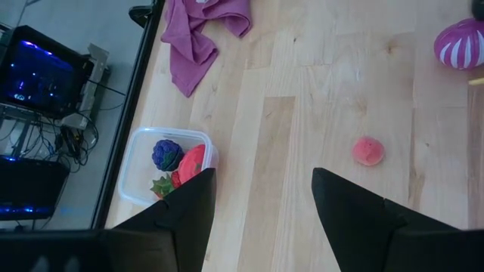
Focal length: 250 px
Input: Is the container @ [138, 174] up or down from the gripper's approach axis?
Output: down
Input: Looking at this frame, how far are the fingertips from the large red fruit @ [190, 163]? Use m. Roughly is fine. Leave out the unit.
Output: 0.25
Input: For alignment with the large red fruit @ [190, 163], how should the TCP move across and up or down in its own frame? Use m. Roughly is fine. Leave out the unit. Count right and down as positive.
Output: [-0.09, 0.10]
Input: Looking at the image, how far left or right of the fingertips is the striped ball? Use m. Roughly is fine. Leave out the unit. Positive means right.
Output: 0.19
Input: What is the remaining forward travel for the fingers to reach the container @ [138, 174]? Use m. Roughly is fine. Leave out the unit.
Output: 0.28
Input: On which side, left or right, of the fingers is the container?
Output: left
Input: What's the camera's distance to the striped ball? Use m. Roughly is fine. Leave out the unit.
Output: 0.23
